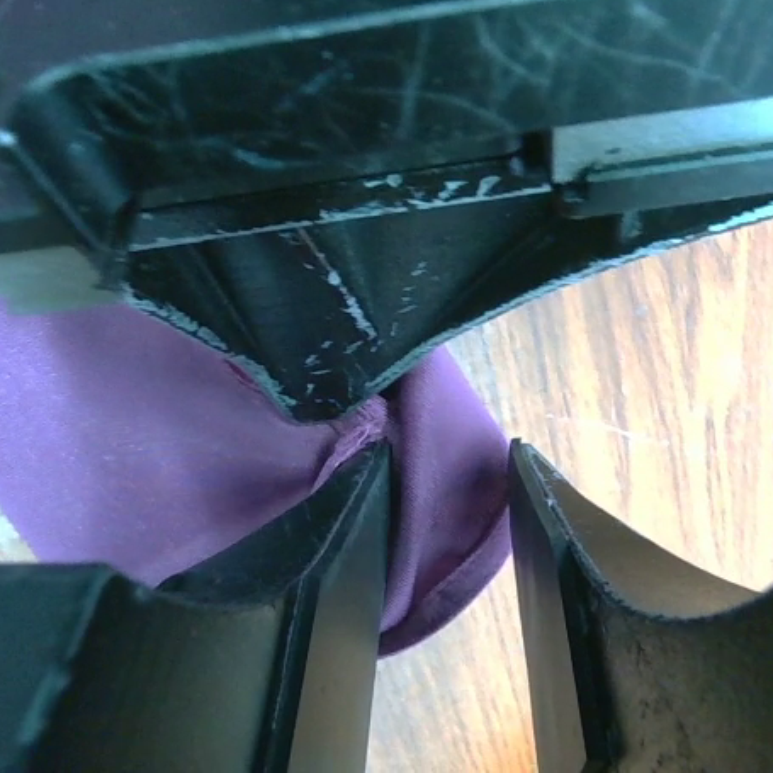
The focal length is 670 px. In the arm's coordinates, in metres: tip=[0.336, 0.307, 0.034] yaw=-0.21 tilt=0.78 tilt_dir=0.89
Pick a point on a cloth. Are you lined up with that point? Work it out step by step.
Cloth: at (114, 437)
Spot straight below the gripper: (433, 445)
Error right in the picture ~ -0.068 m
Error up in the picture ~ 0.006 m
Picture right, in the arm's axes = (cos(yaw), sin(yaw)) = (cos(-0.21), sin(-0.21)) = (0.978, -0.208)
Picture up, in the arm's axes = (-sin(yaw), cos(yaw)) = (0.208, 0.978)
Move = error right * picture right + error up * picture up = -0.068 * (0.978, -0.208) + 0.006 * (0.208, 0.978) = (-0.065, 0.020) m
Goal = tip + move = (0.336, 0.307) + (-0.065, 0.020) = (0.271, 0.327) m
Length of the move = sqrt((-0.065)**2 + 0.020**2) = 0.068 m
Lined up (within 0.02 m)? 0.068 >= 0.02, so no
